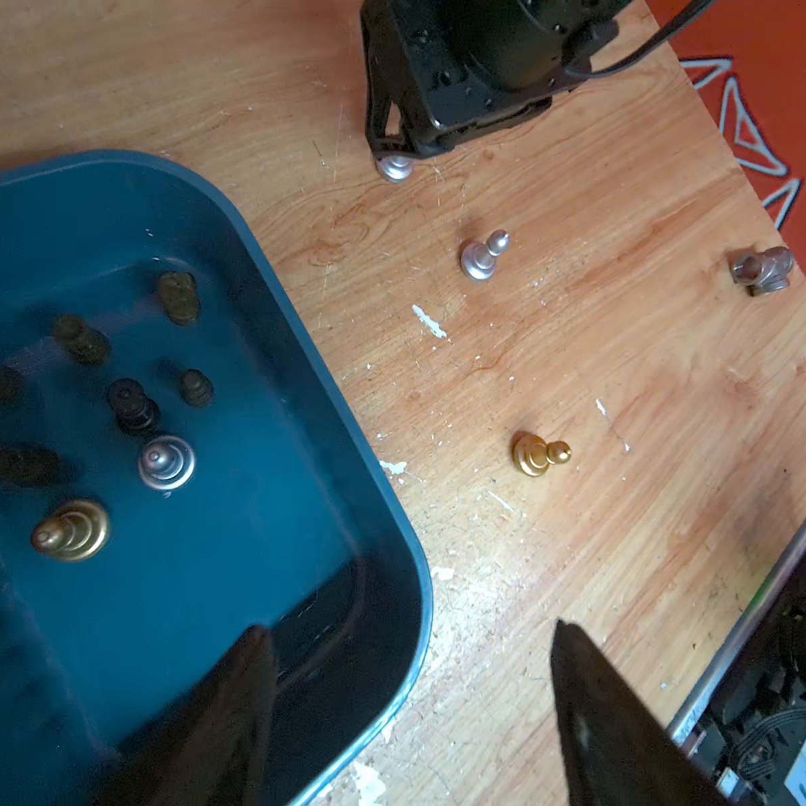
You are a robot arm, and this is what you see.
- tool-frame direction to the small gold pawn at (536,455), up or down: Down
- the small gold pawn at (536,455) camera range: 283 mm
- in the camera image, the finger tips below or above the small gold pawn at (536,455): Below
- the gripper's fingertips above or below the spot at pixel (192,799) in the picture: Above
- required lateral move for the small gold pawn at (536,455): Right
